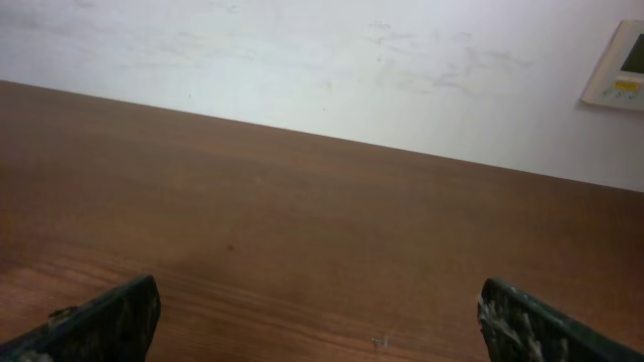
As seen in the photo, which lies farther from the camera: point (82, 104) or point (415, 234)? Answer in a sentence.
Answer:
For point (82, 104) versus point (415, 234), the deeper object is point (82, 104).
Tell me how far into the scene point (168, 252) sits, measured from the camera. Answer in a sentence.
Answer:
From where the picture was taken, point (168, 252) is about 32.7 cm away.
Can you tell how far point (463, 102) is from the camera? Answer in a sentence.
Answer:
In this image, the depth of point (463, 102) is roughly 56.3 cm.
Taking depth into account, what's the distance between point (101, 213) and point (273, 213)? Answer in a sentence.
Answer:
The actual distance between point (101, 213) and point (273, 213) is close to 19.3 cm.
how far point (415, 234) from point (82, 104)
Answer in a sentence.
Answer:
The estimated distance from point (82, 104) to point (415, 234) is 65.2 cm.
